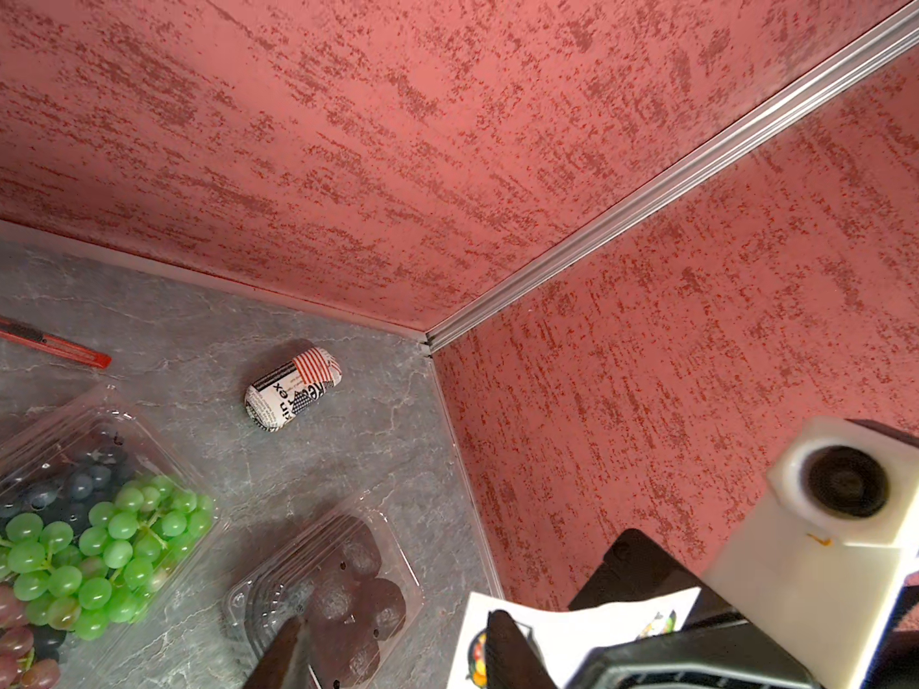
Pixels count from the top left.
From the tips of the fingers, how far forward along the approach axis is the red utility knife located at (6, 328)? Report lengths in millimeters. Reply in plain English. Estimated 295 mm.
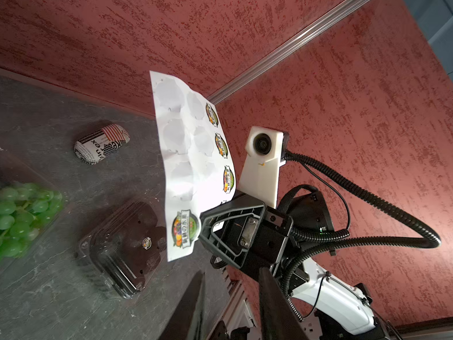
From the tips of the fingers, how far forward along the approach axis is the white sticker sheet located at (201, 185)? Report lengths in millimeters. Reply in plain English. Estimated 51 mm.
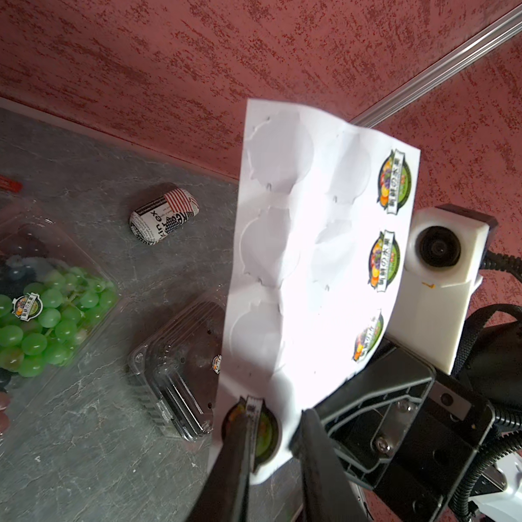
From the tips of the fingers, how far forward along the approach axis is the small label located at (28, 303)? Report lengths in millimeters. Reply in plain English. Estimated 164 mm.
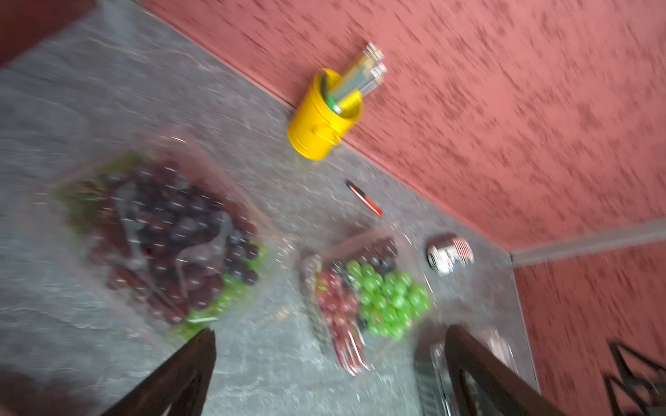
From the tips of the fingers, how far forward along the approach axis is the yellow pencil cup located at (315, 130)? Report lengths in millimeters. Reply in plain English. Estimated 342 mm.
